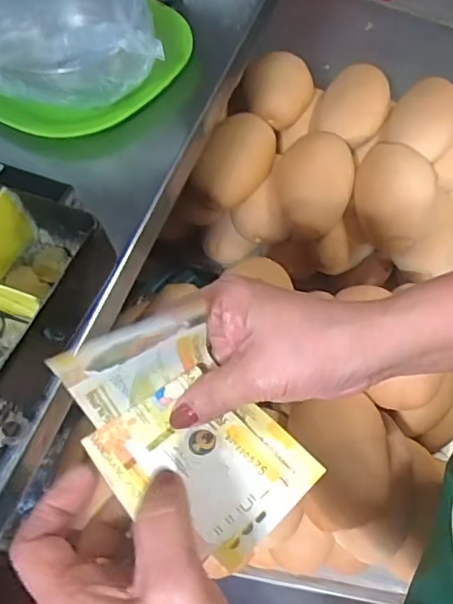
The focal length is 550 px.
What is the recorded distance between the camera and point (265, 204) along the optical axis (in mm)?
672

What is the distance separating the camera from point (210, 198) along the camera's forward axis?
2.168 feet

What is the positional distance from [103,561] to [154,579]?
0.063 metres

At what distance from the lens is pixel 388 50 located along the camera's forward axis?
0.995m

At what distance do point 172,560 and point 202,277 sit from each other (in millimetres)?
599

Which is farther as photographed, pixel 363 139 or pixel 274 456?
pixel 363 139

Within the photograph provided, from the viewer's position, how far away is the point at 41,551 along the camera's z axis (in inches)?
9.73

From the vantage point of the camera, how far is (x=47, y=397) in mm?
400

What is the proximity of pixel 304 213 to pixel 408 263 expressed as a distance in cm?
13.9

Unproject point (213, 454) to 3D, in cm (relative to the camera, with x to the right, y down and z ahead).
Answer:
(-0.5, 7.8, 28.0)

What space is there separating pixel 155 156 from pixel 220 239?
20.6 centimetres

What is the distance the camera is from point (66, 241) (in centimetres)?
45.1

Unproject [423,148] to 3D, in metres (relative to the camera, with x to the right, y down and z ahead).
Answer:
(0.260, -0.200, 0.702)

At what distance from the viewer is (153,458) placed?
28.0 centimetres

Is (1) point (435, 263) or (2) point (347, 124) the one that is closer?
(1) point (435, 263)

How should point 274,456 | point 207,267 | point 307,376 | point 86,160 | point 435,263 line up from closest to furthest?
1. point 307,376
2. point 274,456
3. point 86,160
4. point 435,263
5. point 207,267

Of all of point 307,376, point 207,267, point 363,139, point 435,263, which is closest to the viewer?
point 307,376

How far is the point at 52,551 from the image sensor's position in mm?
248

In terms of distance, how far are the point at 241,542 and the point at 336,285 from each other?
512 mm

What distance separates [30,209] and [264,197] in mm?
305

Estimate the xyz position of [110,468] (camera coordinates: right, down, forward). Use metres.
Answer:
(-0.053, 0.080, 0.272)

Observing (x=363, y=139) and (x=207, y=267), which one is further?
(x=207, y=267)

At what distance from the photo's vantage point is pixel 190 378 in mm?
293
